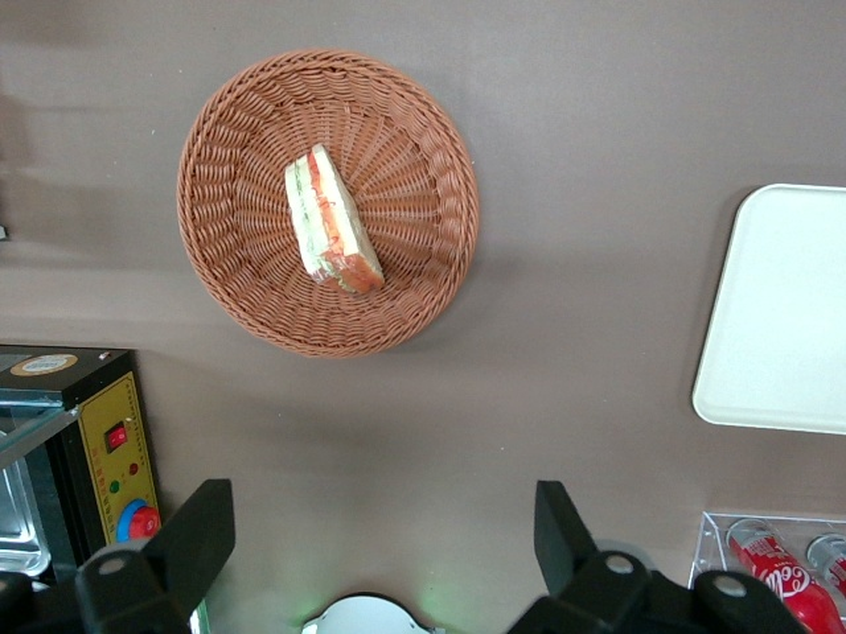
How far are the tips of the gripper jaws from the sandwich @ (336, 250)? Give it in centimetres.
29.7
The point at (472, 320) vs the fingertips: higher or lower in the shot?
higher
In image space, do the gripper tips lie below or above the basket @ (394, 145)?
below
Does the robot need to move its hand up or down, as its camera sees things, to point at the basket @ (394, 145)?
up
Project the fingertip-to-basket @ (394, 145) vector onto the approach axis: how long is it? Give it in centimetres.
38.1
